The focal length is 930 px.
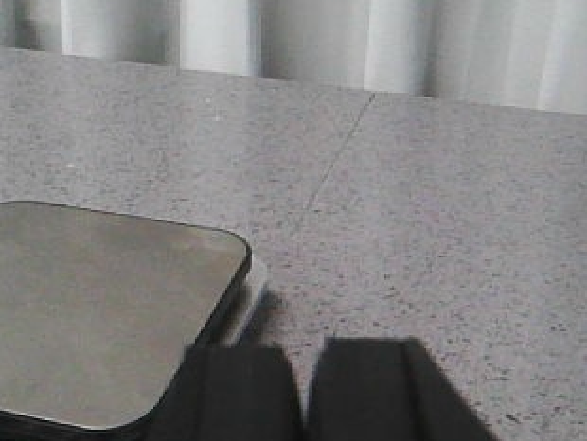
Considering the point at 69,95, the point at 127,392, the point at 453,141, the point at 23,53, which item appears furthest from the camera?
the point at 23,53

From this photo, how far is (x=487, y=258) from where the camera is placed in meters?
0.498

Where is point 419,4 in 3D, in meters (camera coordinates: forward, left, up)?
(0.697, -0.095, 0.163)

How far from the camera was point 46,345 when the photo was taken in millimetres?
357

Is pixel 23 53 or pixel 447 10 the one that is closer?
pixel 447 10

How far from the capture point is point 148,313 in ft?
1.239

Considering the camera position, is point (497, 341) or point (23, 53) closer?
point (497, 341)

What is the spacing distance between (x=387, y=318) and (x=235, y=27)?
361 millimetres

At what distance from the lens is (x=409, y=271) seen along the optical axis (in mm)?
484

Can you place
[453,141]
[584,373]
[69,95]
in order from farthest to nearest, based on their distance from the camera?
[69,95] > [453,141] > [584,373]

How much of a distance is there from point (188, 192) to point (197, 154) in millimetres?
54

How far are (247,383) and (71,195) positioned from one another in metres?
0.463

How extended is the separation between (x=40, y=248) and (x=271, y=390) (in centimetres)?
33.5

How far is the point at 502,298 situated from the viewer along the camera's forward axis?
464mm

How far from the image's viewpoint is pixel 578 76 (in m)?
0.687

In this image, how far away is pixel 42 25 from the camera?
2.700 ft

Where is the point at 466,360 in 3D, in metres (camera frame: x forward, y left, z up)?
(0.418, -0.076, -0.061)

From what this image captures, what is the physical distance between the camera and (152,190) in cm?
55.6

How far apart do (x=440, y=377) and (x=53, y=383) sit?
0.852 ft

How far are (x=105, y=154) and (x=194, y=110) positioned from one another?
0.311ft

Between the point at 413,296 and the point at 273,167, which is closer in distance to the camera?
the point at 413,296

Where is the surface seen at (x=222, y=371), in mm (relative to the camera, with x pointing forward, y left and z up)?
(105, 8, -17)

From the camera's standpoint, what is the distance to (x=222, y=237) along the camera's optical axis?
432 mm
